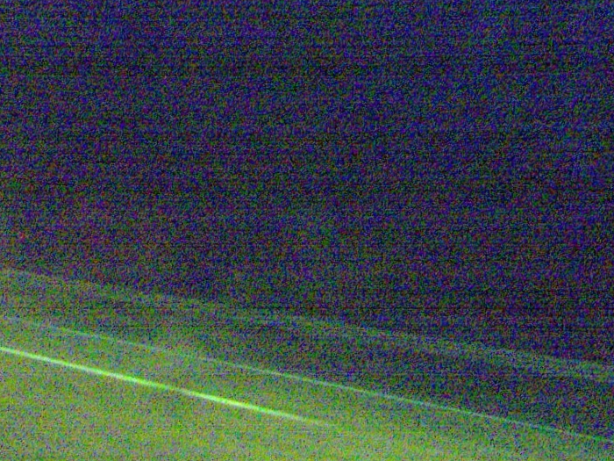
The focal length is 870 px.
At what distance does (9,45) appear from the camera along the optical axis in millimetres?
39323

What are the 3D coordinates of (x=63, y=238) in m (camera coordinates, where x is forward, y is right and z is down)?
(53.03, -15.25, 0.46)

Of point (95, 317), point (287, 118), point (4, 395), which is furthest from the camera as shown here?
point (287, 118)

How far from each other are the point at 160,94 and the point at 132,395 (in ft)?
98.0

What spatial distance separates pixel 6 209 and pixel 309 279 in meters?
18.2

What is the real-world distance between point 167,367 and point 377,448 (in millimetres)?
4989

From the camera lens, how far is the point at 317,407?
10669 mm

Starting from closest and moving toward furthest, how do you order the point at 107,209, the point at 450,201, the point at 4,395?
the point at 4,395, the point at 450,201, the point at 107,209

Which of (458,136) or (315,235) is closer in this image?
(315,235)

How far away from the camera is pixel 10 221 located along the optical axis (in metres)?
41.4

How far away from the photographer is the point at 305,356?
696 inches

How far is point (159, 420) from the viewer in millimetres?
8314

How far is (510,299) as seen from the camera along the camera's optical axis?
1357 inches

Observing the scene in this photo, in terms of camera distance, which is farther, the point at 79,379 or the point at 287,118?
the point at 287,118

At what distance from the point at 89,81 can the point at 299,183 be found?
20623mm

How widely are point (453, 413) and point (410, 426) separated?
273 centimetres

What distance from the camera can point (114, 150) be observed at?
46.6m

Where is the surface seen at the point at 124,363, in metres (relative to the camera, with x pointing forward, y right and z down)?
(12.68, -2.72, 1.90)

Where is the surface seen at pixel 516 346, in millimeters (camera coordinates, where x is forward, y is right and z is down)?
(16214, 3802, 2055)

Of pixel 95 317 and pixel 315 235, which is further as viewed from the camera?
pixel 315 235

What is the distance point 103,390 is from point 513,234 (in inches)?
1027

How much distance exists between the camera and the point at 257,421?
30.2 feet

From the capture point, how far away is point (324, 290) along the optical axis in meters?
30.6
